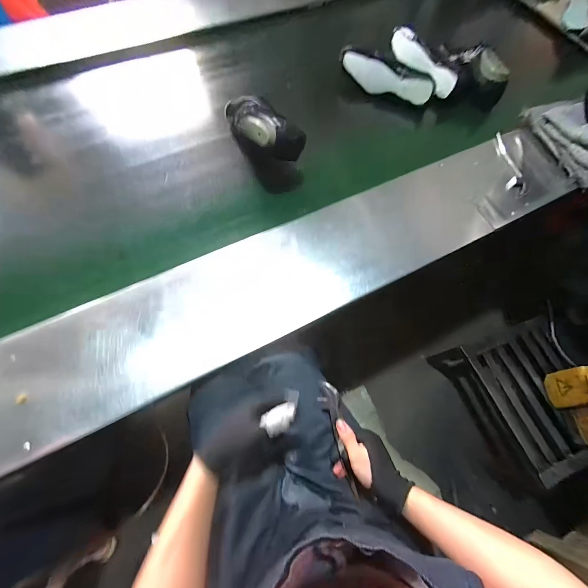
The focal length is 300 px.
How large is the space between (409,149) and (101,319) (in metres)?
0.991

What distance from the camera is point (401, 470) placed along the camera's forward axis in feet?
2.239

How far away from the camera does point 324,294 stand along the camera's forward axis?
0.625 m

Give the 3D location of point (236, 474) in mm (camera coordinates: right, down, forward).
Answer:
(-98, 309, 506)

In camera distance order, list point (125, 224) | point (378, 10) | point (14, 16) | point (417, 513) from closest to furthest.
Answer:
point (417, 513)
point (125, 224)
point (378, 10)
point (14, 16)

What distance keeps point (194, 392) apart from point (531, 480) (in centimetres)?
123.3

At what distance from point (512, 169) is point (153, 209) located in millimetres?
882

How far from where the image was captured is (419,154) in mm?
974

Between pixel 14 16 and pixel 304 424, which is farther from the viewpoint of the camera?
pixel 14 16

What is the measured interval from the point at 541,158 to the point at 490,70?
0.908ft

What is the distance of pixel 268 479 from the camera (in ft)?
1.737

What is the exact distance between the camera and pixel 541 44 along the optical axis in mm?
1082

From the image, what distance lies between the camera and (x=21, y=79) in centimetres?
91.6

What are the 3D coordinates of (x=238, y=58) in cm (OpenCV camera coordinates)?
(-17.9, -76.0, 95.4)

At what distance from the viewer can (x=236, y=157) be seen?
748 mm

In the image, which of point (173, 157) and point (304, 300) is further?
point (173, 157)

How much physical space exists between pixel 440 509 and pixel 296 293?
16.46 inches

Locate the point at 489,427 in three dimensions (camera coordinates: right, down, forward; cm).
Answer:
(75.8, 51.6, 114.3)

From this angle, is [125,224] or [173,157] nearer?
[125,224]

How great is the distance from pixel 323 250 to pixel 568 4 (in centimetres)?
141.1

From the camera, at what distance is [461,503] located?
46.80 inches

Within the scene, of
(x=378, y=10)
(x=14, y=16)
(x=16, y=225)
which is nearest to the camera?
(x=16, y=225)

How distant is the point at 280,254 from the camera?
2.105 feet
